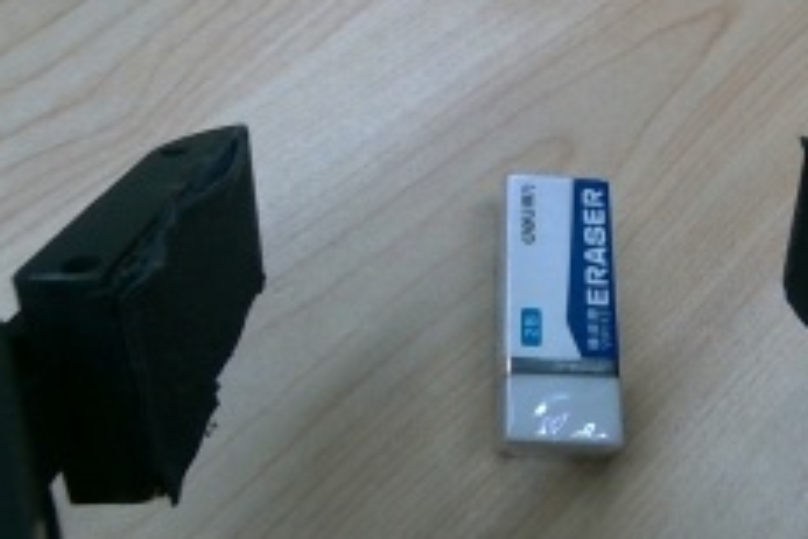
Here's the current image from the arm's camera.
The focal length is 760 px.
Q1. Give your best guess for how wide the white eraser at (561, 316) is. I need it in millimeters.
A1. 17mm.

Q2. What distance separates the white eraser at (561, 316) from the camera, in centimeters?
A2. 11.4cm.

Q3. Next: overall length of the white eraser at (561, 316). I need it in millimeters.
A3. 42mm.

